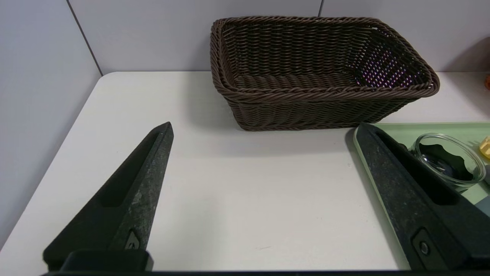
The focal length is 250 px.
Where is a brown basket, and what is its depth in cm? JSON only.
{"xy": [312, 73], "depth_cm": 47.1}
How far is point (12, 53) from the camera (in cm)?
28.8
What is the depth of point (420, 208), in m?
0.075
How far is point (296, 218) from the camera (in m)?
0.293
